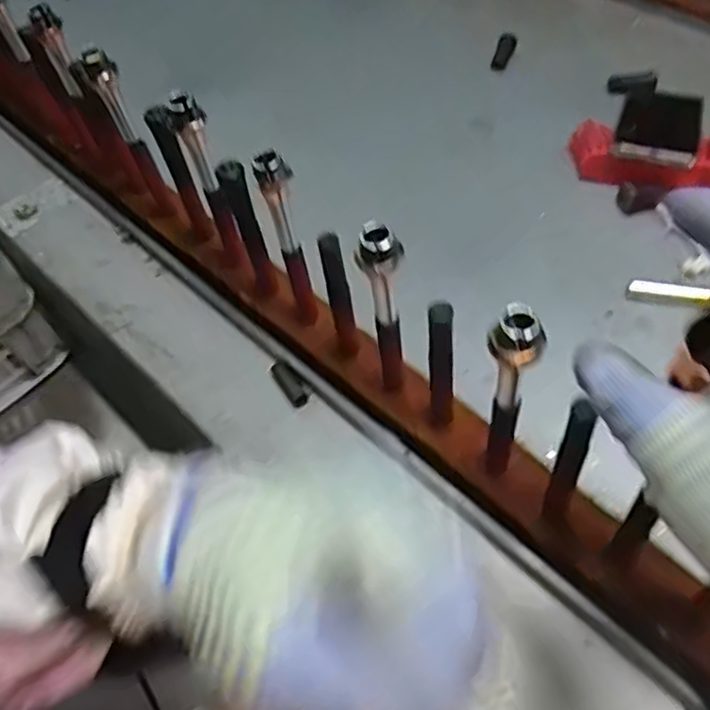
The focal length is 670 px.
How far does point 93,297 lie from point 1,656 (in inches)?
18.29

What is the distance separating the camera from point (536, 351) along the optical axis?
0.351m

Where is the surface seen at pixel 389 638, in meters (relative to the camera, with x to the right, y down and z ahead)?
(0.010, 0.085, 0.200)

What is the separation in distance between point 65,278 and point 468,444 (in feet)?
1.419

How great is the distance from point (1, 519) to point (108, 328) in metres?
0.409

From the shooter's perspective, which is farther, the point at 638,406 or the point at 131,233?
the point at 131,233

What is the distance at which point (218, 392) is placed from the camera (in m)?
0.566

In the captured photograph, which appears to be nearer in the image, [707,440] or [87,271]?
[707,440]

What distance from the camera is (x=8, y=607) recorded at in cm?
24.8

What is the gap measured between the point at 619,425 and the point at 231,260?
45.0cm

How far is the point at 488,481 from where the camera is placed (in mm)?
480

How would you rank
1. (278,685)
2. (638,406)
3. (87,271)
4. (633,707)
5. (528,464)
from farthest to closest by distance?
(87,271)
(528,464)
(633,707)
(638,406)
(278,685)

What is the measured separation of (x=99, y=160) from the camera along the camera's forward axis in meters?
0.750

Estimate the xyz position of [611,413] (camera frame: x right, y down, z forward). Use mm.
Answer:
(95, 22, 248)

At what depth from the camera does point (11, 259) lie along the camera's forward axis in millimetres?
726

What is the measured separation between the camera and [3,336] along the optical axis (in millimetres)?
761

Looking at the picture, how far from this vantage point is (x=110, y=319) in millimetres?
629

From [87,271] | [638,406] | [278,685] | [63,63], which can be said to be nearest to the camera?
[278,685]

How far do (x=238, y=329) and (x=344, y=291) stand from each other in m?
0.156

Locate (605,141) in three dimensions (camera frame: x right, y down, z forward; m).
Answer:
(0.243, -0.206, 0.647)

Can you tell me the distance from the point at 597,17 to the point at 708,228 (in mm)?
779

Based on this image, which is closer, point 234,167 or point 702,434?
point 702,434

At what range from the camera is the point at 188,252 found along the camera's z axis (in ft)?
2.194
